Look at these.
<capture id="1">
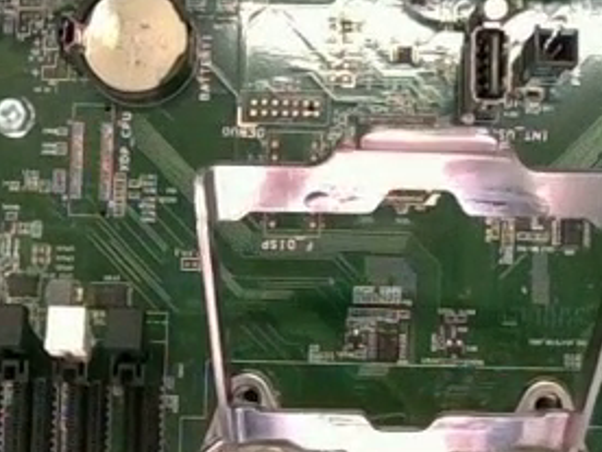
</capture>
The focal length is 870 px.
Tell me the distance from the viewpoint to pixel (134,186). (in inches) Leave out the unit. 6.5
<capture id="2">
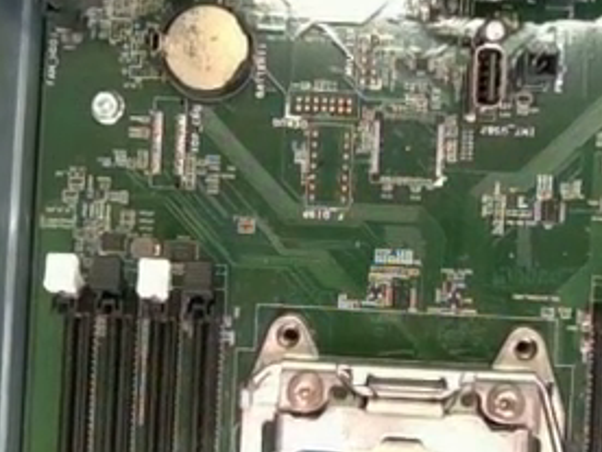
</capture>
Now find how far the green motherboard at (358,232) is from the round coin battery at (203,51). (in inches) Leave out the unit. 2.2
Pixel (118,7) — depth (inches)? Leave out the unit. 8.3
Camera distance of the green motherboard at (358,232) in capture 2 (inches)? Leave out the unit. 8.1
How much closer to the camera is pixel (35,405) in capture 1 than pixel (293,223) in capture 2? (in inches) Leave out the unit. 1.8
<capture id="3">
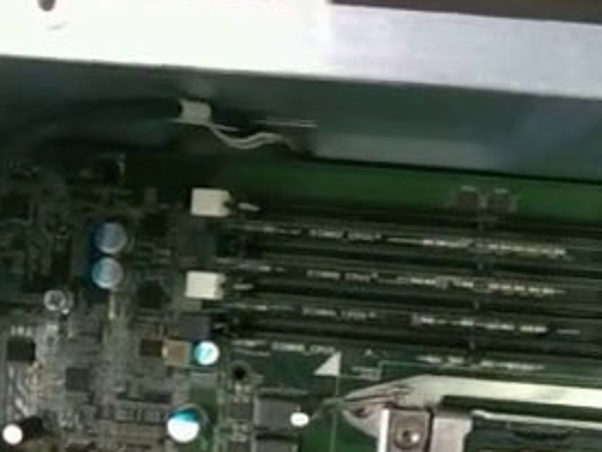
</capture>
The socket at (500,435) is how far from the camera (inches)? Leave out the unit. 8.5
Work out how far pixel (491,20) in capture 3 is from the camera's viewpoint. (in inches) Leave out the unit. 3.0
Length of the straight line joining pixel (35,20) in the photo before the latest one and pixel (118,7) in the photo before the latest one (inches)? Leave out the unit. 0.8
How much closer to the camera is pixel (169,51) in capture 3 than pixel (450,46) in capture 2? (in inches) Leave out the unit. 5.0
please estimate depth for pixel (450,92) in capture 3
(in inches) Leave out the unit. 3.2
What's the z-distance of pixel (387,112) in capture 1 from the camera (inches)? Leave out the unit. 6.5
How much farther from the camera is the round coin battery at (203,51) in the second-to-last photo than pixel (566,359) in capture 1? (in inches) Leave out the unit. 1.7
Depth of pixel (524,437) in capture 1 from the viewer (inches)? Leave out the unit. 6.1
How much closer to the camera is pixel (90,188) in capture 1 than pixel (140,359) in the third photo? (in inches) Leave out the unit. 2.4
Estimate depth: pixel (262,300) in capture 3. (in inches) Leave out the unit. 8.8
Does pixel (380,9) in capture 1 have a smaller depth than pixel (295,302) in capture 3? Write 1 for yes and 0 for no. 1
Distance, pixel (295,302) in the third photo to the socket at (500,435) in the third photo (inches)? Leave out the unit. 2.5
